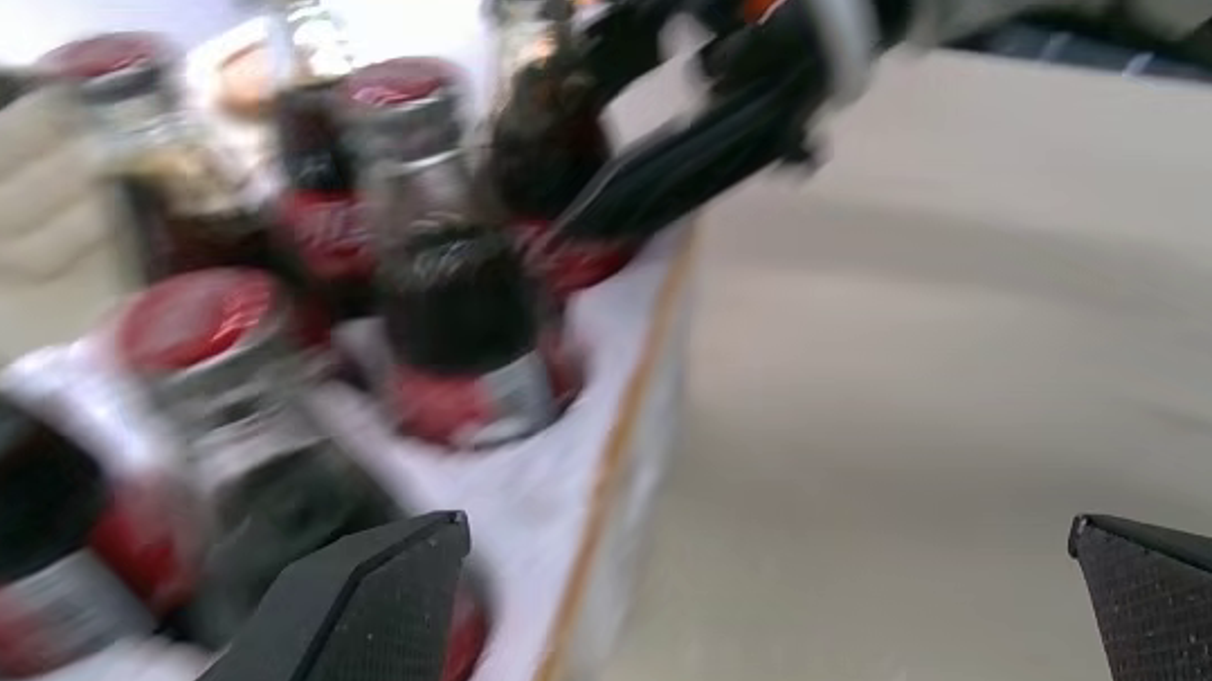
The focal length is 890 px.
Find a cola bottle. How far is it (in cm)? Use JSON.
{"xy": [482, 371], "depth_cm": 24.2}
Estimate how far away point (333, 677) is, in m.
0.068
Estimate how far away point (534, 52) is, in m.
0.263
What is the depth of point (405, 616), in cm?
8.3
